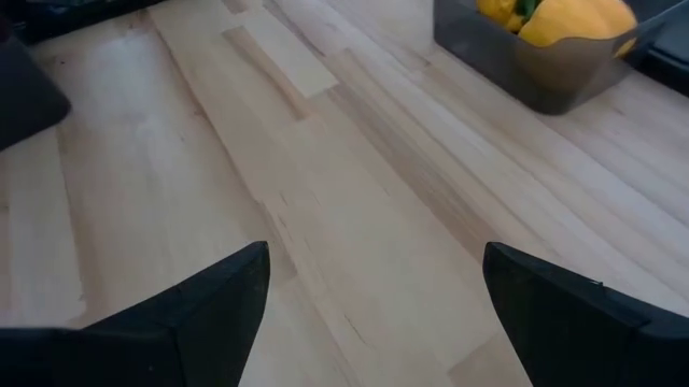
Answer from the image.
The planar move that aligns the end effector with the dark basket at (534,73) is 15.4 cm to the right and 5.0 cm up.
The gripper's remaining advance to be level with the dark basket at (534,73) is 22.8 cm.
